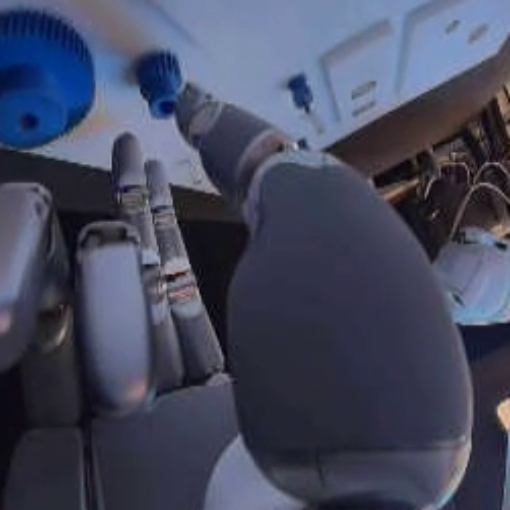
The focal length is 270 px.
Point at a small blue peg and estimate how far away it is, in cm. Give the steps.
Pixel: (163, 76)
Endpoints: (140, 90), (184, 79)
Size in the image = √((184 − 140)² + (90 − 79)²) = 45 px
Physical size ≈ 2.1 cm
Distance = focal length × physical size ÷ size in the image = 270 × 2.1 ÷ 45 = 12.6 cm
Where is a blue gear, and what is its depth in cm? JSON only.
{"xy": [23, 76], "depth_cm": 7.8}
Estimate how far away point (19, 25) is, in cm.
7.0
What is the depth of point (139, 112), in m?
0.154
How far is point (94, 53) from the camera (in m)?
0.105
